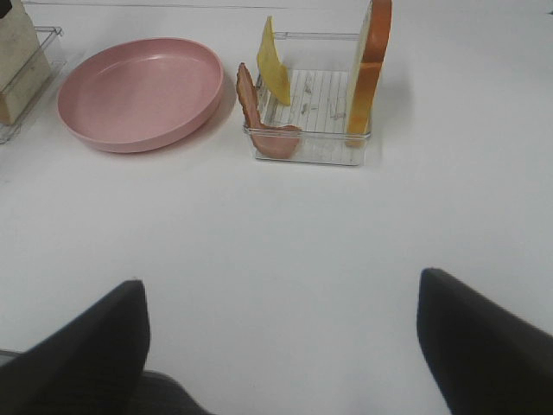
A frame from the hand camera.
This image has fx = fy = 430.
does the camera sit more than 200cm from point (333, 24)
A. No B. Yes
A. No
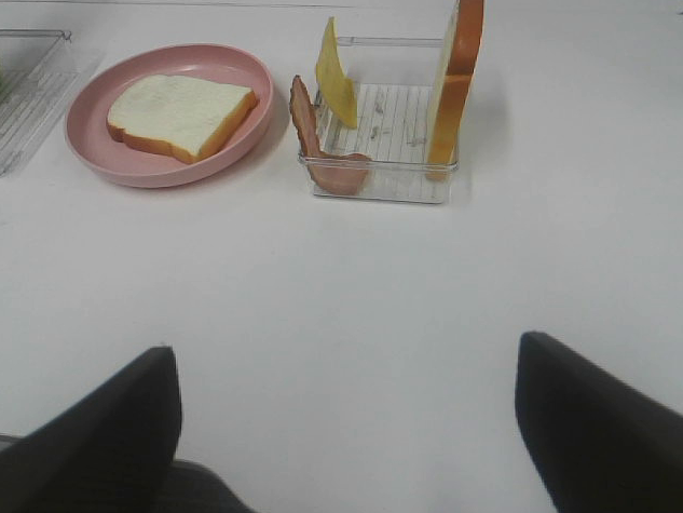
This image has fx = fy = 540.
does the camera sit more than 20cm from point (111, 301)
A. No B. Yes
B. Yes
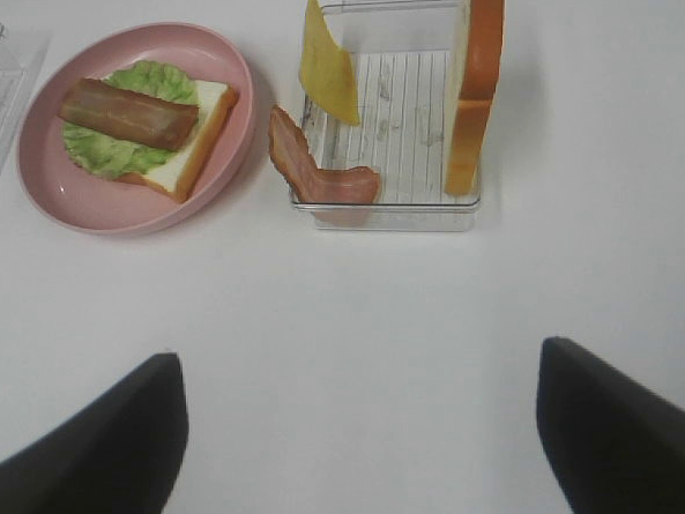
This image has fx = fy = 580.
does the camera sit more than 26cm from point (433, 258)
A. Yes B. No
A. Yes
